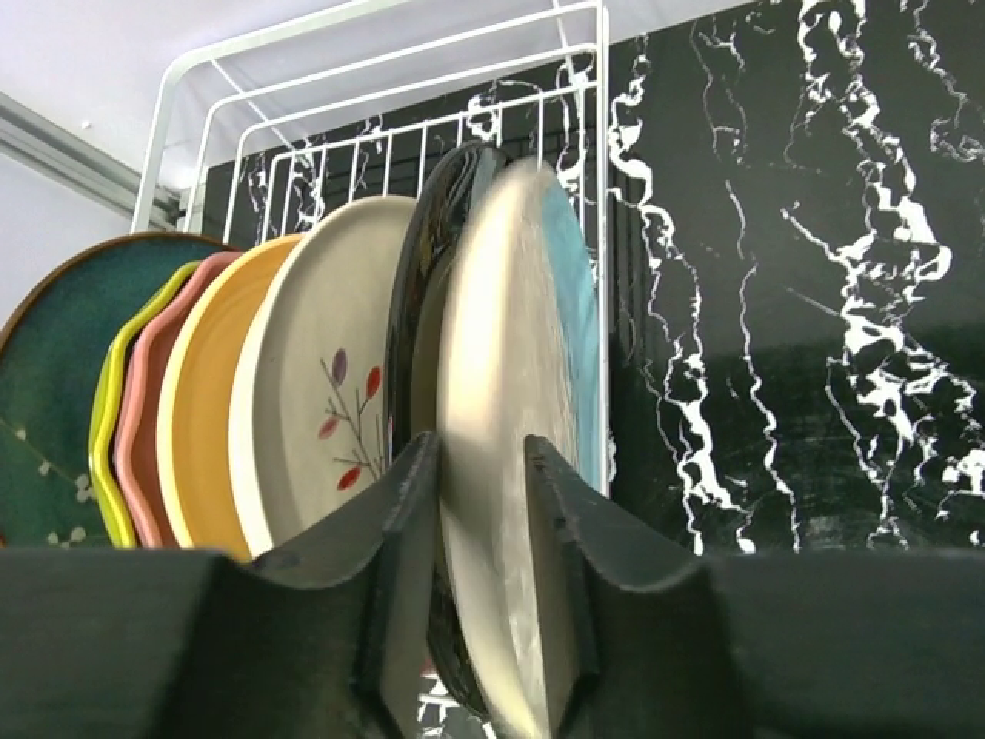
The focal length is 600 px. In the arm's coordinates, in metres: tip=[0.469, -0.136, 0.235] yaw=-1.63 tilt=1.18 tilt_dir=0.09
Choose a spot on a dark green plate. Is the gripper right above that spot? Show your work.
Dark green plate: pixel (56, 337)
Going straight down, the gripper lands at: (487, 452)
Error right in the image ~ -0.213 m
Error up in the image ~ 0.063 m
Image right, in the arm's axes = (cos(yaw), sin(yaw)) = (cos(-1.63), sin(-1.63)) = (-0.059, -0.998)
Image up, in the arm's axes = (-sin(yaw), cos(yaw)) = (0.998, -0.059)
Move = error right * image right + error up * image up = -0.213 * (-0.059, -0.998) + 0.063 * (0.998, -0.059) = (0.075, 0.209) m
New position = tip + move = (0.469, -0.136) + (0.075, 0.209) = (0.544, 0.073) m
Length of the move = sqrt(0.075**2 + 0.209**2) = 0.222 m
Lined up (within 0.02 m)? 0.222 >= 0.02, so no
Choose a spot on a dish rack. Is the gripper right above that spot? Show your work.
Dish rack: pixel (582, 83)
Going straight down, the gripper lands at: (487, 452)
Error right in the image ~ -0.010 m, ignoring height (the point only appears right of the landing spot because of the viewpoint)
Error up in the image ~ 0.295 m
Image right, in the arm's axes = (cos(yaw), sin(yaw)) = (cos(-1.63), sin(-1.63)) = (-0.059, -0.998)
Image up, in the arm's axes = (-sin(yaw), cos(yaw)) = (0.998, -0.059)
Move = error right * image right + error up * image up = -0.010 * (-0.059, -0.998) + 0.295 * (0.998, -0.059) = (0.295, -0.007) m
New position = tip + move = (0.469, -0.136) + (0.295, -0.007) = (0.764, -0.143) m
Length of the move = sqrt(0.295**2 + (-0.007)**2) = 0.295 m
Lined up (within 0.02 m)? 0.295 >= 0.02, so no
